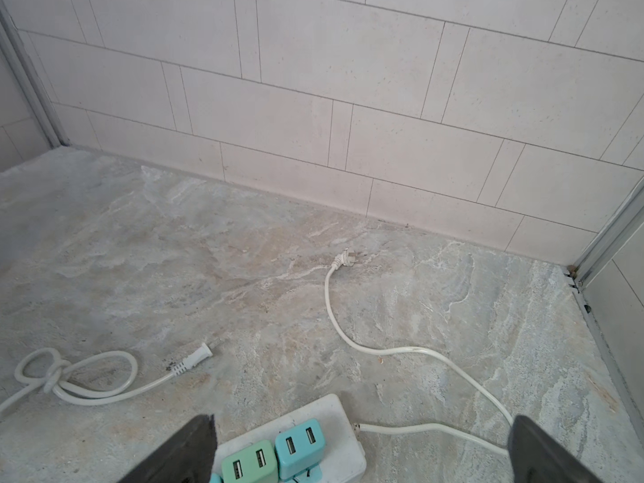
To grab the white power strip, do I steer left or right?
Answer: Left
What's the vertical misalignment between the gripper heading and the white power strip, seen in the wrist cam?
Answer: Down 221 mm
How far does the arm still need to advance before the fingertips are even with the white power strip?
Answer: 117 mm
